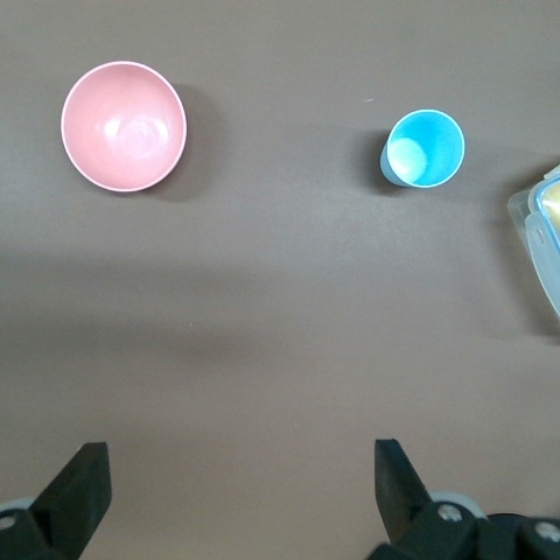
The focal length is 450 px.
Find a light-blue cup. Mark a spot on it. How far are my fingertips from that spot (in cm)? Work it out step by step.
Where the fingertips would meet: at (243, 446), depth ~ 16.4 cm
Light-blue cup: at (422, 156), depth ~ 51.5 cm
Forward = object depth - fingertip depth = 51.5 - 16.4 = 35.1 cm
Right of the fingertips ~ 18.1 cm
Down from the fingertips ~ -20.3 cm
Total distance = sqrt(forward**2 + right**2 + down**2) = sqrt(35.1**2 + 18.1**2 + (-20.3)**2) = 44.4 cm
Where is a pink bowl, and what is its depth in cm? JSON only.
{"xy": [124, 127], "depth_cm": 51.4}
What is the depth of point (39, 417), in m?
0.567
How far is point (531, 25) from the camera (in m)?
0.502
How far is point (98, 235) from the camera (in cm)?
54.1
